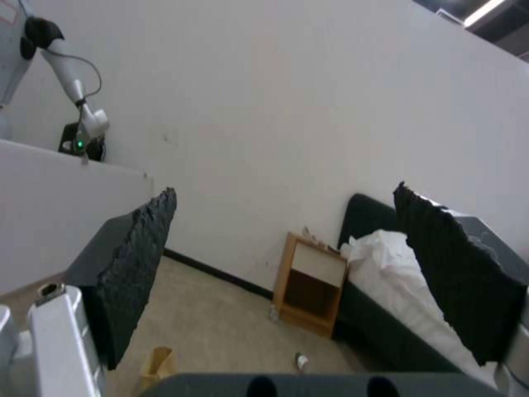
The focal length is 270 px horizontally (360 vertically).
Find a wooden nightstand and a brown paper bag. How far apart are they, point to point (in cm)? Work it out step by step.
Wooden nightstand: at (311, 274), depth ≈ 180.6 cm
Brown paper bag: at (158, 365), depth ≈ 87.3 cm
Gap in the image plane ≈ 65.9 cm
Depth gap = 180.6 - 87.3 = 93.3 cm
Total distance = √(gap in the image plane² + depth gap²) = √(65.9² + 93.3²) = 114.2 cm
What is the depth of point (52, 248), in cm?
107.8
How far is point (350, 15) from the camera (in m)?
2.088
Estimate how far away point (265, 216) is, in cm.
208.5
